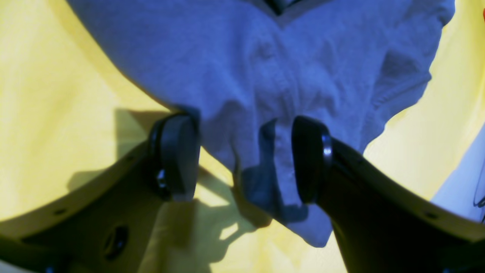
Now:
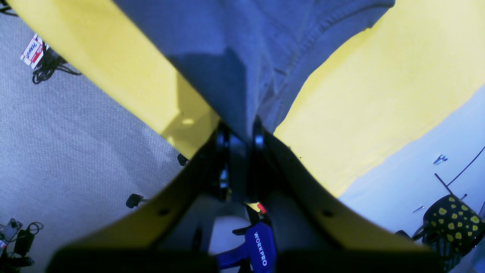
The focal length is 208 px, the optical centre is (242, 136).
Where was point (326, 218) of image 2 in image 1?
on the gripper
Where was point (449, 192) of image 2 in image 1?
out of view
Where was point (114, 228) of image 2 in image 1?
on the gripper
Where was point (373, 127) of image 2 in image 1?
out of view
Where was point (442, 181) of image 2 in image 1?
out of view
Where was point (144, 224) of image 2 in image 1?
on the gripper
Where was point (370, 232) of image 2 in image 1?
on the gripper
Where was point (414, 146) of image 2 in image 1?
out of view
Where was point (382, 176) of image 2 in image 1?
out of view
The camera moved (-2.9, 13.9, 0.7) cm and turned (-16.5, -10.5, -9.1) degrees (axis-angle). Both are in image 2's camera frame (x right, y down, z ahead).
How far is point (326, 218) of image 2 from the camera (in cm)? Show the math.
Match in image 1: it moves with the camera, so can't triangulate
Depth ≈ 5.5 cm
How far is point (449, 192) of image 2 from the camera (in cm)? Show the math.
Match in image 1: out of view, so can't triangulate
Depth ≈ 41.4 cm
